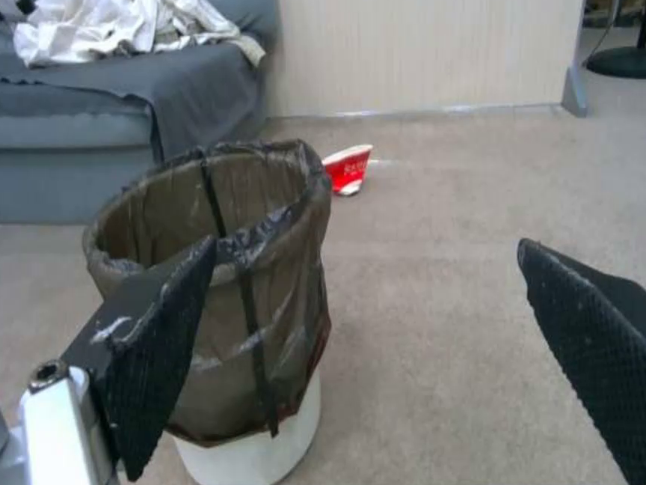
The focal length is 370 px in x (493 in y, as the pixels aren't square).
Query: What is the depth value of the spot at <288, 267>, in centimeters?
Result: Maybe 33.6 cm.
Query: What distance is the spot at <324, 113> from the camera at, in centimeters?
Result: The spot at <324, 113> sits about 150.1 cm away.
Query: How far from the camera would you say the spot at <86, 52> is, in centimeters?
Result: It's about 102.1 cm away.
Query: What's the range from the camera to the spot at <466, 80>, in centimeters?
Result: I'd say 136.6 cm.
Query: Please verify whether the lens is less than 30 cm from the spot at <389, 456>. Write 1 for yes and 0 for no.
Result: 0
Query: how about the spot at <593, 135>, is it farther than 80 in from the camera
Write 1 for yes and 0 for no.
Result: 0
